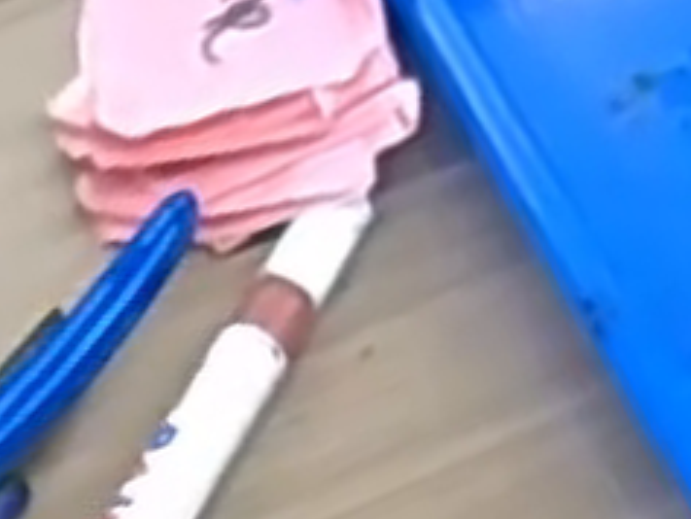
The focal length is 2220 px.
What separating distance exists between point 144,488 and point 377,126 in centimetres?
9.4

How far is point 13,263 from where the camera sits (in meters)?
0.475

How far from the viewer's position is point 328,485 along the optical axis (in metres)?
0.437

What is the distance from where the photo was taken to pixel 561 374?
45.6 centimetres

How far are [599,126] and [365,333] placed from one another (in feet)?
0.252

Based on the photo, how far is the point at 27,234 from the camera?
1.575ft

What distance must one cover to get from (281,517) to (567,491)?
0.056 m

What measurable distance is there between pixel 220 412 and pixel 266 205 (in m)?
0.054

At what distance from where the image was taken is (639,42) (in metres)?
0.512

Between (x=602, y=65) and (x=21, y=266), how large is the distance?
0.451ft

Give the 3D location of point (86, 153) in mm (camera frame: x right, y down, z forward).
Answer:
(-55, -23, 472)

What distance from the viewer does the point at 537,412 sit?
451 mm

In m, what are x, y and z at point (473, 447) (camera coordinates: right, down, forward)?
(0.025, 0.037, 0.445)

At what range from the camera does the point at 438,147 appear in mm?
487

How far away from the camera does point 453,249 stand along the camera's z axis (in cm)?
47.3

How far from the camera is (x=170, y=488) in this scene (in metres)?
0.422

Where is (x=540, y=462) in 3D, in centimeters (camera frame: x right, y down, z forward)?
(3.8, 4.0, 44.4)

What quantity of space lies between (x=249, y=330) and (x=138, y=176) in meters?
0.047
